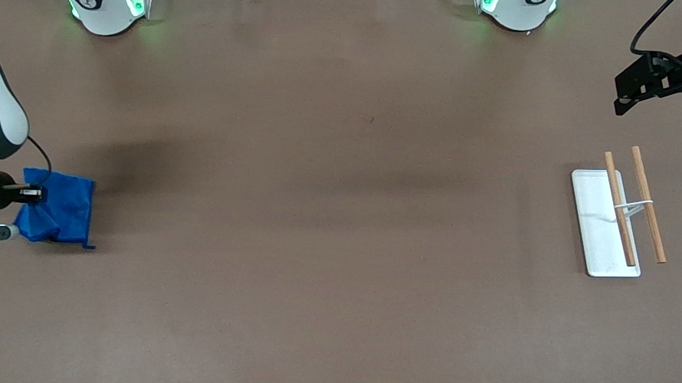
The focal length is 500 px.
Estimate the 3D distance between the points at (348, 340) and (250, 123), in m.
0.549
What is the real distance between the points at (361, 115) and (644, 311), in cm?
73.5
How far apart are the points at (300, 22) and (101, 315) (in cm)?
84.8
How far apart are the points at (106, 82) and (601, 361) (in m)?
1.285
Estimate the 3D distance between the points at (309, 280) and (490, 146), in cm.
52.3
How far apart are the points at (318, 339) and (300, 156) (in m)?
0.414
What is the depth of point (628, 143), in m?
1.170
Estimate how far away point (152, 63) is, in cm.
127.7
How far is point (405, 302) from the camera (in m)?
1.051
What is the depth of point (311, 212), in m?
1.124
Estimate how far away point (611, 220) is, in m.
1.101
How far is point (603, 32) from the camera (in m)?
1.281
